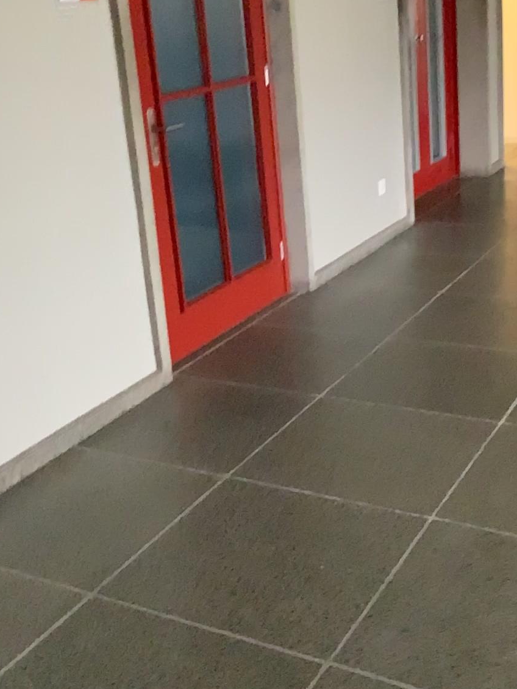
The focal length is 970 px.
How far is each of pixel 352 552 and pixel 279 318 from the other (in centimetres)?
199

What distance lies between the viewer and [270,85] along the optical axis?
4.59 m

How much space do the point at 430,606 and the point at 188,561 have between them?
67cm

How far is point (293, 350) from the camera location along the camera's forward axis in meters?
4.11

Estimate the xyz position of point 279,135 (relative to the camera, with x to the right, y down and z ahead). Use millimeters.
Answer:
(104, -1012, 4665)

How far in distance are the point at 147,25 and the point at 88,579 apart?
211 cm

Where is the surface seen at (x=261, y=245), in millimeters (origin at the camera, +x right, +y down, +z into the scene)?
(15, -482, 4723)

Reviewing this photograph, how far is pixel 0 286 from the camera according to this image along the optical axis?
3.12m

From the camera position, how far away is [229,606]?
2476 mm

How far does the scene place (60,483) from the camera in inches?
125

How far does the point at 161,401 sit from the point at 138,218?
0.71 metres

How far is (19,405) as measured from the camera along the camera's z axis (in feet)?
10.7

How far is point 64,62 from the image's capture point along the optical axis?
3.28 metres

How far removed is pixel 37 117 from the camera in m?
3.19

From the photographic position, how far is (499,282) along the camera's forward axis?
4.72 m

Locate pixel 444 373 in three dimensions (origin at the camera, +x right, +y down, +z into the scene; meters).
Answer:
(0.71, 0.11, 3.74)
